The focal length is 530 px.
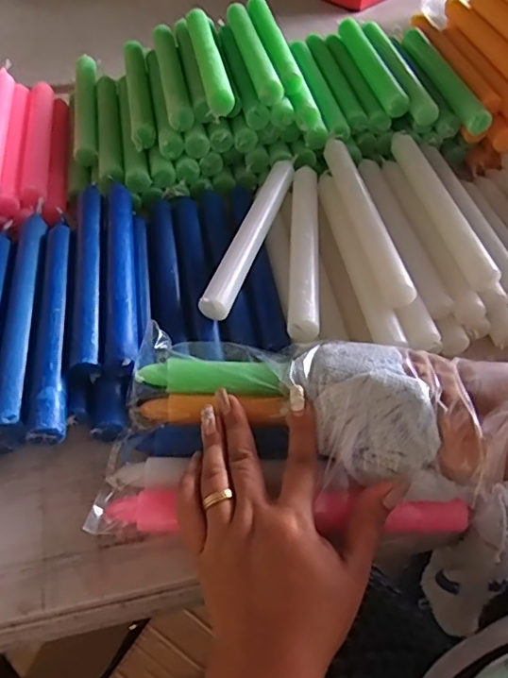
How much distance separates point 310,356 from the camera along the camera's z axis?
0.342m

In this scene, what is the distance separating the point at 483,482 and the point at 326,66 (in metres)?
0.487

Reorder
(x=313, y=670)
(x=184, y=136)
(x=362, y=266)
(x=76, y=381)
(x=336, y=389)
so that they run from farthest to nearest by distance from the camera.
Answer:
(x=184, y=136), (x=362, y=266), (x=76, y=381), (x=336, y=389), (x=313, y=670)

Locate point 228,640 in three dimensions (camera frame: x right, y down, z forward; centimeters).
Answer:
(-1.3, 15.0, 26.2)

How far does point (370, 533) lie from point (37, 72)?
0.718m

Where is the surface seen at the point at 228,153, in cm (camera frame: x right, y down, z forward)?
(-2.6, -18.3, 52.0)

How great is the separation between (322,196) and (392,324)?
16.3 centimetres

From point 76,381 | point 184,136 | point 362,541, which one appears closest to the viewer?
point 362,541

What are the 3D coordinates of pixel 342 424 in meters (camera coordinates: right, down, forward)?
(0.053, 0.051, 0.314)

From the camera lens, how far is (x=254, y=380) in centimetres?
34.0

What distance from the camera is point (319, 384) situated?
0.325 m

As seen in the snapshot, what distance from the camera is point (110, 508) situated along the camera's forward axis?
311 millimetres

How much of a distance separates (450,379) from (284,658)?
0.581ft

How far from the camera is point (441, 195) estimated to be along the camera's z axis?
44.7cm

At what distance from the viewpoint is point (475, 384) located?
30.8 centimetres

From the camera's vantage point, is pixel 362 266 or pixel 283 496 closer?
pixel 283 496

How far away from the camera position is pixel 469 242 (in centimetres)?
40.8

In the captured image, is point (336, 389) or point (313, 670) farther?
point (336, 389)

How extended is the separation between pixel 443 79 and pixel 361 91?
3.29 inches

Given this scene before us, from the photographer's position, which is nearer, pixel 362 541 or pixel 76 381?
pixel 362 541

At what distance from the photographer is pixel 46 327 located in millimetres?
364

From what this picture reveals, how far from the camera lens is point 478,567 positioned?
341 millimetres

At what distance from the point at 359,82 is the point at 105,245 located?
1.085 ft
